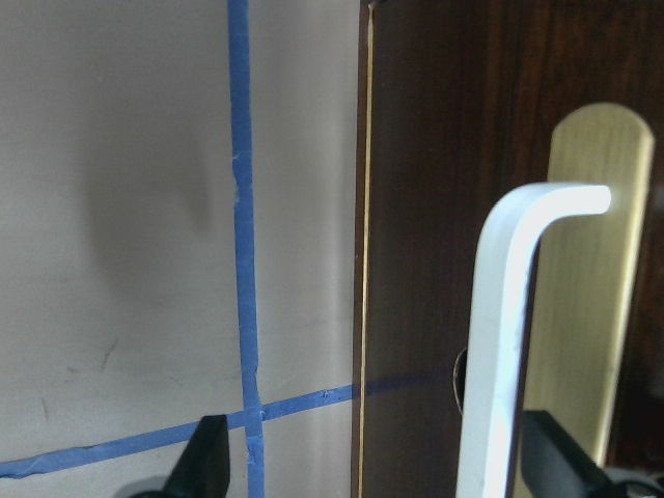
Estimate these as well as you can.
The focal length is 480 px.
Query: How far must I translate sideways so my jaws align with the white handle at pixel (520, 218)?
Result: 33 millimeters right.
